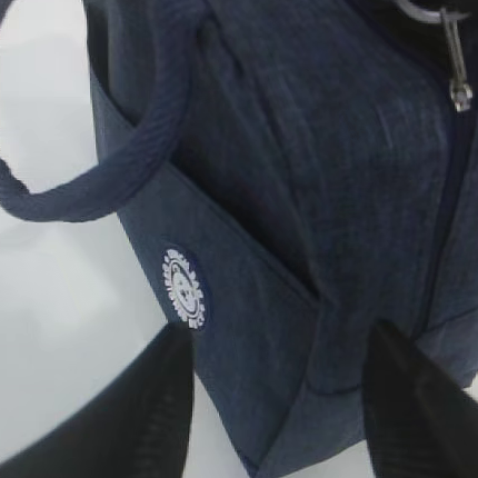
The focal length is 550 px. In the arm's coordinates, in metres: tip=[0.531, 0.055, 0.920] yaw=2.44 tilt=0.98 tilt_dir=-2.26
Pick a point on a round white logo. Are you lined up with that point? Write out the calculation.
Round white logo: pixel (182, 284)
Where the gripper would land if lowered vertically: (275, 458)
Offset right in the image ≈ -0.039 m
Offset up in the image ≈ 0.061 m
Image right, in the arm's axes = (cos(yaw), sin(yaw)) = (cos(2.44), sin(2.44)) = (-0.764, 0.645)
Image up, in the arm's axes = (-sin(yaw), cos(yaw)) = (-0.645, -0.764)
Move = offset right · image right + offset up · image up = -0.039 · (-0.764, 0.645) + 0.061 · (-0.645, -0.764) = (-0.010, -0.072) m
Target = tip + move = (0.531, 0.055) + (-0.010, -0.072) = (0.521, -0.017) m
Distance to move = √((-0.010)² + (-0.072)²) = 0.073 m
Lined up (within 0.02 m)? 0.073 ≥ 0.02, so no
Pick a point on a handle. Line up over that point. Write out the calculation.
Handle: pixel (106, 188)
Where the gripper would land if lowered vertically: (275, 458)
Offset right in the image ≈ -0.055 m
Offset up in the image ≈ 0.062 m
Image right, in the arm's axes = (cos(yaw), sin(yaw)) = (cos(2.44), sin(2.44)) = (-0.764, 0.645)
Image up, in the arm's axes = (-sin(yaw), cos(yaw)) = (-0.645, -0.764)
Move = offset right · image right + offset up · image up = -0.055 · (-0.764, 0.645) + 0.062 · (-0.645, -0.764) = (0.002, -0.083) m
Target = tip + move = (0.531, 0.055) + (0.002, -0.083) = (0.533, -0.028) m
Distance to move = √(0.002² + (-0.083)²) = 0.083 m
Already lined up (within 0.02 m)? 0.083 ≥ 0.02, so no
